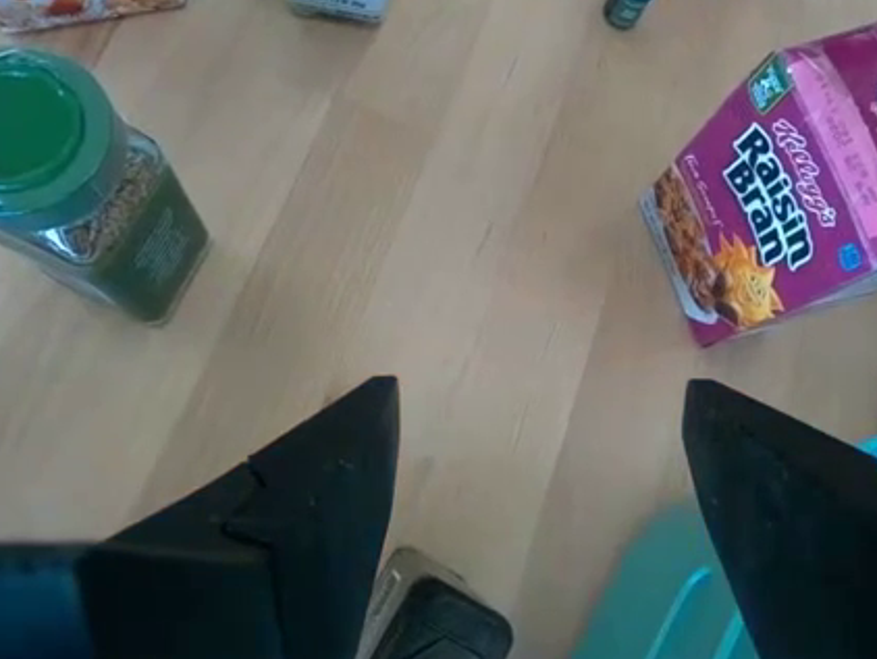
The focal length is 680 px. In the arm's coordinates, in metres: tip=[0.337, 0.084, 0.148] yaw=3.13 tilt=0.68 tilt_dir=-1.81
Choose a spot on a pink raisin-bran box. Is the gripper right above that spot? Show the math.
Pink raisin-bran box: pixel (821, 171)
Where the gripper would land: (437, 462)
Gap right in the image: about 0.094 m
Gap up in the image: about 0.075 m
Image right, in the arm's axes = (cos(yaw), sin(yaw)) = (cos(3.13), sin(3.13)) = (-1.000, 0.012)
Image up, in the arm's axes = (-sin(yaw), cos(yaw)) = (-0.012, -1.000)
Move = gap right * image right + gap up * image up = 0.094 * (-1.000, 0.012) + 0.075 * (-0.012, -1.000) = (-0.095, -0.074) m
Target = tip + move = (0.337, 0.084) + (-0.095, -0.074) = (0.242, 0.010) m
Distance to move = sqrt((-0.095)^2 + (-0.074)^2) = 0.120 m
Lined up (within 0.02 m)? 0.120 >= 0.02, so no
